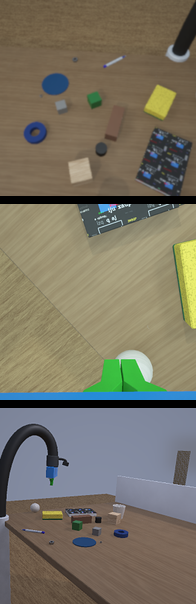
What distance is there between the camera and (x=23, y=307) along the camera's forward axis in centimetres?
122.9

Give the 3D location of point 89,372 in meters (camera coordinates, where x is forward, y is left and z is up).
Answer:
(1.322, 0.054, -0.435)

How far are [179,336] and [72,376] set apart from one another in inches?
44.31

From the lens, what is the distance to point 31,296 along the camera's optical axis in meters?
1.211

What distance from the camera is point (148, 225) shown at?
281mm

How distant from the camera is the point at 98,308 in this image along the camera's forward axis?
313 millimetres

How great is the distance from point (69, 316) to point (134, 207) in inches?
6.79

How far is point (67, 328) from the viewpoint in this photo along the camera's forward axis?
4.106 ft

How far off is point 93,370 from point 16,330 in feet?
1.698

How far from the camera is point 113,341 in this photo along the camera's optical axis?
0.326 meters

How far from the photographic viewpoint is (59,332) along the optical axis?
4.135 ft

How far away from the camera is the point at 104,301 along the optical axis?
1.018 feet

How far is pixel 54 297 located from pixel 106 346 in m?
0.107

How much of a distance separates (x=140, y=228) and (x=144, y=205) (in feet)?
0.107

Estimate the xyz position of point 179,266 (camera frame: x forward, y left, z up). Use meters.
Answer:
(0.272, -0.106, 0.046)

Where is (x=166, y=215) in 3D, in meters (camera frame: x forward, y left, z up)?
(0.277, -0.090, 0.113)

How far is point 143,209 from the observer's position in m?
0.256
